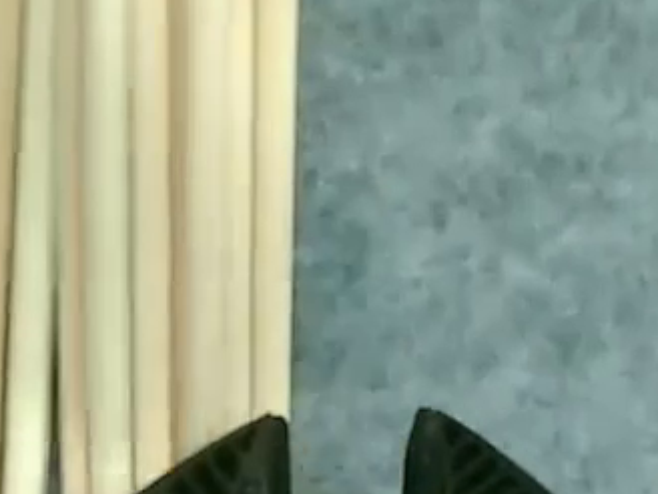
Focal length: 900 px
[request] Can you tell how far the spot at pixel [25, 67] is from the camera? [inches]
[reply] Maybe 4.8 inches.
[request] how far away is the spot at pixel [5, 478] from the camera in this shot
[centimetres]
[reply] That's 13.0 centimetres.
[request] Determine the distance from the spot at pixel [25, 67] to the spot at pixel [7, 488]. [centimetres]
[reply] Roughly 5.9 centimetres.
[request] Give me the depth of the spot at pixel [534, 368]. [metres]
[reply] Approximately 0.135 metres.
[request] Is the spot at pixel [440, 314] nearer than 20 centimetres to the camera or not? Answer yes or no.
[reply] yes
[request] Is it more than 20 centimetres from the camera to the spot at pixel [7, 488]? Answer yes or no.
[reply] no
